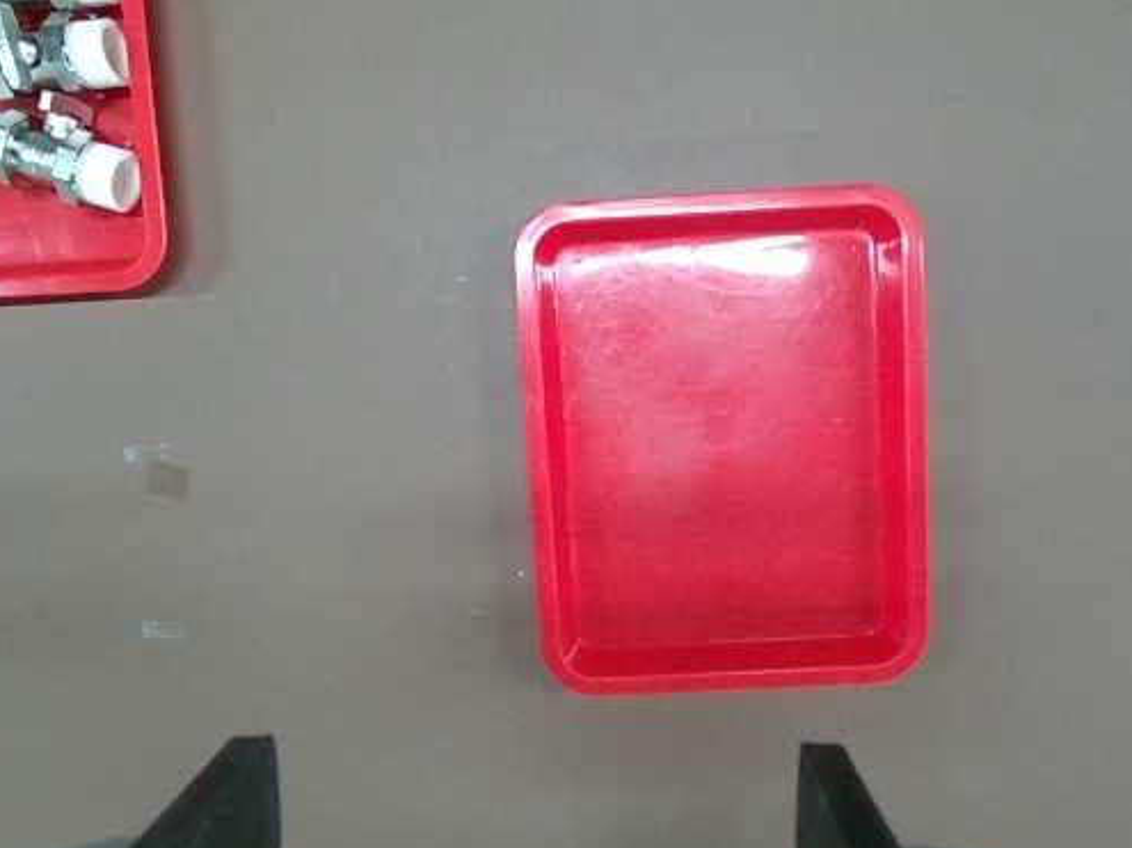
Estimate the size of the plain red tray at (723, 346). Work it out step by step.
Real size ≈ 32.9 cm
Edge pixels: (716, 195), (741, 686)
Size in the image = √((741 − 716)² + (686 − 195)²) = 492 px
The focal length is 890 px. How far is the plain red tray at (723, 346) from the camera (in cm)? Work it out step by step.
Depth = focal length × real size ÷ size in the image = 890 × 32.9 ÷ 492 = 59.5 cm
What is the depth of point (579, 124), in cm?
59.4
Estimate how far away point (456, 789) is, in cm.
65.3
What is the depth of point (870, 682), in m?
0.602
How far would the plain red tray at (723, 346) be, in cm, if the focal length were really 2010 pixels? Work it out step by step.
Depth = focal length × real size ÷ size in the image = 2010 × 32.9 ÷ 492 = 134.4 cm
